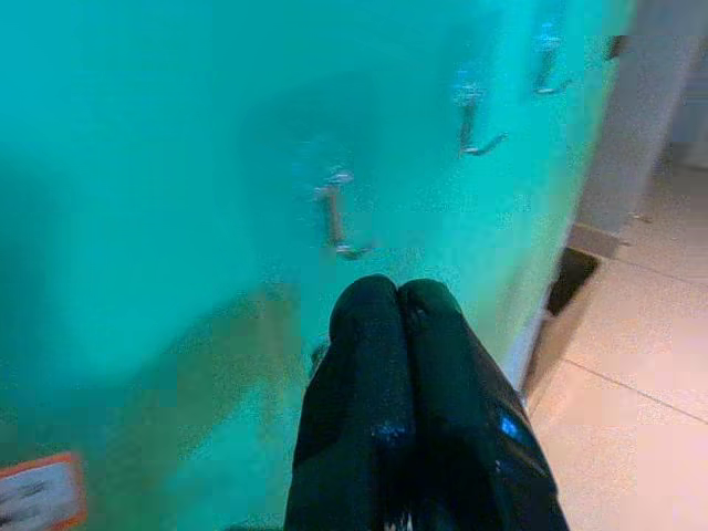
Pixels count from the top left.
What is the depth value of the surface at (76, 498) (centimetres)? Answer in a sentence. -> Along the camera's viewing axis, the surface at (76, 498) is 8.5 cm out.
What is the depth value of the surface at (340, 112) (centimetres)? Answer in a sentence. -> Along the camera's viewing axis, the surface at (340, 112) is 11.2 cm out.
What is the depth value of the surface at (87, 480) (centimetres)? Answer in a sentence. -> Along the camera's viewing axis, the surface at (87, 480) is 8.6 cm out.
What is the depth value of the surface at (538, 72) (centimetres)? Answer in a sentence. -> Along the camera's viewing axis, the surface at (538, 72) is 23.2 cm out.
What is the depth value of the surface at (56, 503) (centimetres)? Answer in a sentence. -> Along the camera's viewing axis, the surface at (56, 503) is 8.2 cm out.
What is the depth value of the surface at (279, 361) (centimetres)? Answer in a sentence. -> Along the camera's viewing axis, the surface at (279, 361) is 12.5 cm out.
